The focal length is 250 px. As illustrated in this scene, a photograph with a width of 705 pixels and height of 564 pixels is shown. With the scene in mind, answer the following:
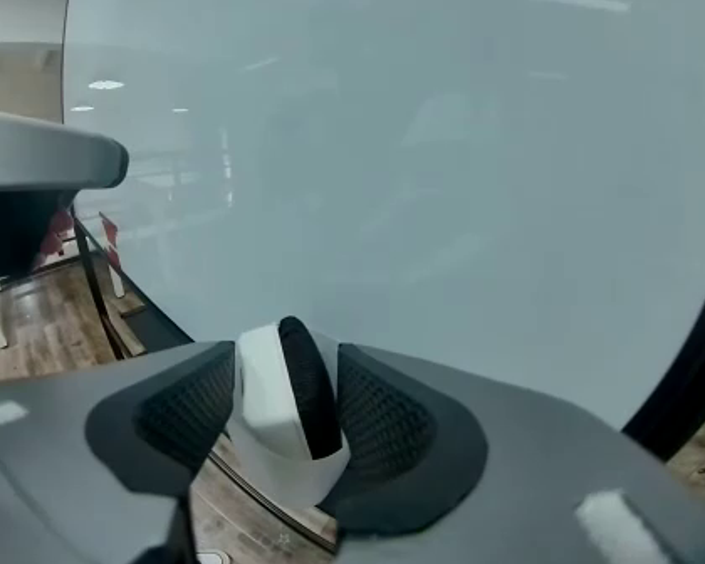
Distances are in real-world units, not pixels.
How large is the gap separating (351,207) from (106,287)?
214.7 cm

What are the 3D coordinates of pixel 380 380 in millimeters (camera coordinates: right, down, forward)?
(9, 29, 77)

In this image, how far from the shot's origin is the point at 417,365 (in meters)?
0.083

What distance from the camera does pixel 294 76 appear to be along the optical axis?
9.6cm

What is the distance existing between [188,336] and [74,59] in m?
0.677

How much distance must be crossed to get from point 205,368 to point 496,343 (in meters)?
0.113

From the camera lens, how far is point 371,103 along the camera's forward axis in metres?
0.090

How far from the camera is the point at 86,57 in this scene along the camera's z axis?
17.7 cm

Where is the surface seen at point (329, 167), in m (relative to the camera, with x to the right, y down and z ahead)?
(-0.009, -0.053, 0.110)

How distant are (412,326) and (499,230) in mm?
57

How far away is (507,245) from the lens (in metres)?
0.092

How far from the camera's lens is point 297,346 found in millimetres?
100

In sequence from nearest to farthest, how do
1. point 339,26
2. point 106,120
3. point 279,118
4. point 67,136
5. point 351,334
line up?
point 67,136, point 339,26, point 279,118, point 351,334, point 106,120

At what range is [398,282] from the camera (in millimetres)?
119

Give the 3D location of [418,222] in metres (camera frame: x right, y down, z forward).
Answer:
(0.028, -0.024, 0.105)

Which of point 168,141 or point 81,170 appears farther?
point 168,141

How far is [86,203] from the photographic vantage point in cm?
36.4

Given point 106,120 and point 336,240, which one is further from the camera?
point 106,120

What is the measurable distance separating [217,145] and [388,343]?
0.160 m

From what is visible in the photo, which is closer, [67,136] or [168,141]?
[67,136]

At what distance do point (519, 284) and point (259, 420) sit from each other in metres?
0.109

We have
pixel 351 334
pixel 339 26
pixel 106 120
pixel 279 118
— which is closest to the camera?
pixel 339 26

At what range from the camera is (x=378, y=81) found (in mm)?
85
